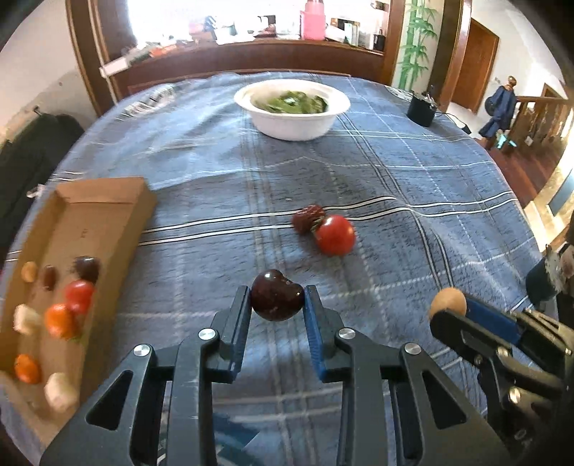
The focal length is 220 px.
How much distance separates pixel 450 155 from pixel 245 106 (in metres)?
0.329

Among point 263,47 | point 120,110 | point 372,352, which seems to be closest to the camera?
point 372,352

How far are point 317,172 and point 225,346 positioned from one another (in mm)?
197

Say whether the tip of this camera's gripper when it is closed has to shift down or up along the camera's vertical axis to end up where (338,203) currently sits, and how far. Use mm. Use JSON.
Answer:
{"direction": "up", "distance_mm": 66}

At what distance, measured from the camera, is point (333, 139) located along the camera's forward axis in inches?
10.95

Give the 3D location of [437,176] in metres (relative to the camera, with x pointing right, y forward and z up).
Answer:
(0.223, 0.240, 0.082)

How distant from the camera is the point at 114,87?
714 millimetres

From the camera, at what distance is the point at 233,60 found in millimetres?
567

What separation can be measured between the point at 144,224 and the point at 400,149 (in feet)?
1.125

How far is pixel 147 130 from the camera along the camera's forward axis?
316 mm

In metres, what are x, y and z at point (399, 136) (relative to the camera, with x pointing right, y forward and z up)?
(0.199, 0.292, 0.159)

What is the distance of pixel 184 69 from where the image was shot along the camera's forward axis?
601 millimetres

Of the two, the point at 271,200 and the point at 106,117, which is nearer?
the point at 271,200

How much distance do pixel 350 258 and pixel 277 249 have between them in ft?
0.202

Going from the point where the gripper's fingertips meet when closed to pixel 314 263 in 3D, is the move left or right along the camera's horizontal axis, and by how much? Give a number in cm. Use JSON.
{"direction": "right", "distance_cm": 3.1}

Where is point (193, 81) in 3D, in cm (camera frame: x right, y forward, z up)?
(-20.4, 42.5, 38.1)

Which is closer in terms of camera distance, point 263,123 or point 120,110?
point 263,123

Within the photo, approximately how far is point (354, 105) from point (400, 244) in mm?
305

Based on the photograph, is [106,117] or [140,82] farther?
[140,82]

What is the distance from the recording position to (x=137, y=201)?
174 mm

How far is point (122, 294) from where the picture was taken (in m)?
0.159

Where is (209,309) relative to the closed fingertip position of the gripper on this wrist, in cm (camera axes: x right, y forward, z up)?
(-5.0, 2.5, -2.1)

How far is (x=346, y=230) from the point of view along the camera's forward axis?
0.546ft

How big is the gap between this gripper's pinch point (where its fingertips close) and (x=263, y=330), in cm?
3.8

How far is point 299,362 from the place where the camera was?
13.3 centimetres

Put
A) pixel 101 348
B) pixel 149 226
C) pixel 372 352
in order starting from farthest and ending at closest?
1. pixel 149 226
2. pixel 101 348
3. pixel 372 352

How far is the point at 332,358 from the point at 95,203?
1.017 ft
